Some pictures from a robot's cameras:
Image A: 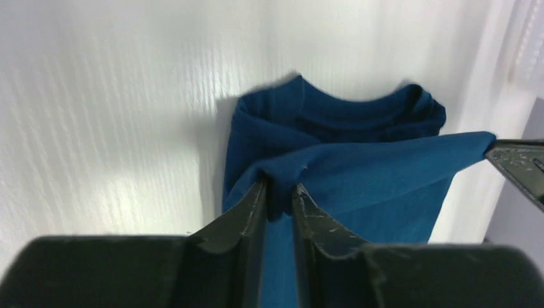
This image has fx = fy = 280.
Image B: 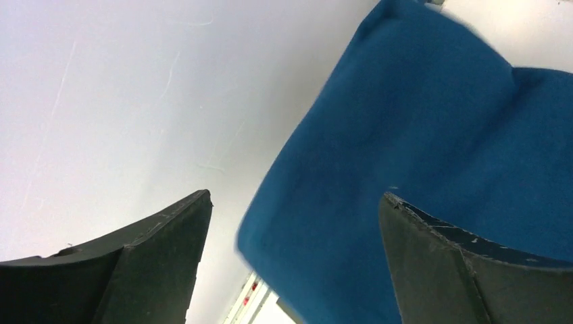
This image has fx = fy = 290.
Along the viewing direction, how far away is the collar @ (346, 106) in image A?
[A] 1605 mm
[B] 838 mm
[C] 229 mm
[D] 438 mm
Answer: [C]
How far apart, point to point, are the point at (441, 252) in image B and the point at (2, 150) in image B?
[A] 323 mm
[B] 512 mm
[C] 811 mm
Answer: [A]
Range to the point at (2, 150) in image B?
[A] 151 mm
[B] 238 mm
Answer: [B]
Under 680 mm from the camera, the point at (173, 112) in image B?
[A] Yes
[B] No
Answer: [A]
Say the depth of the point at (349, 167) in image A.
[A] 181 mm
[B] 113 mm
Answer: [A]
